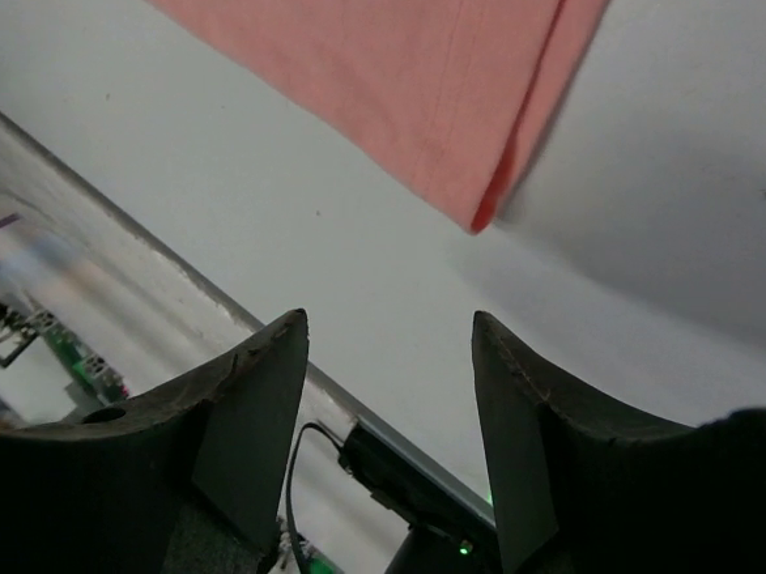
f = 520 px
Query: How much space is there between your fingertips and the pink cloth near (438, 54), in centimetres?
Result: 7.7
